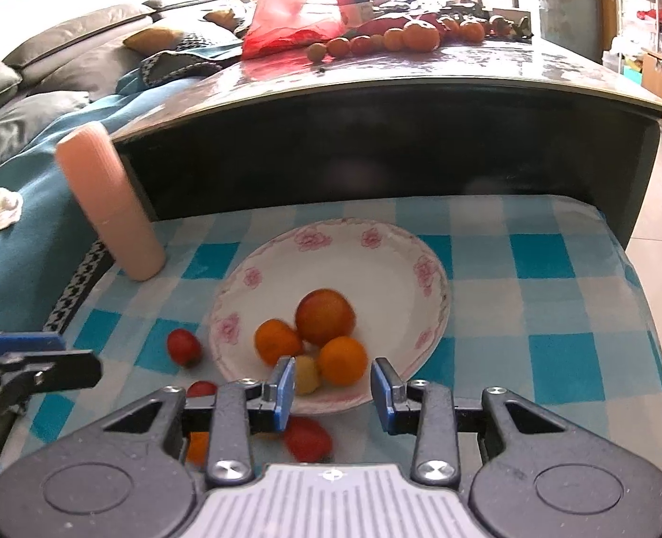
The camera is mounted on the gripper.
[request] What's the additional depth of the red tomato near (184, 347) compared with the small yellow fruit near (306, 375)?
[reply] approximately 4.7 cm
[request] For this image, is the camera closer to the ribbed peach cylinder near (108, 202) or not, when compared with the red bag near (292, 22)? Reply YES or NO.
[reply] YES
[request] Of the large red fruit near (325, 316) and the dark raised table near (401, 135), which has the smaller depth?
[reply] the large red fruit
[request] For the log: distance between the red tomato near (184, 347) and the red bag near (292, 22)?
[reply] approximately 68.7 cm
[request] From the camera's point of view, which is nearer: point (585, 400) or point (255, 68)?
[reply] point (585, 400)
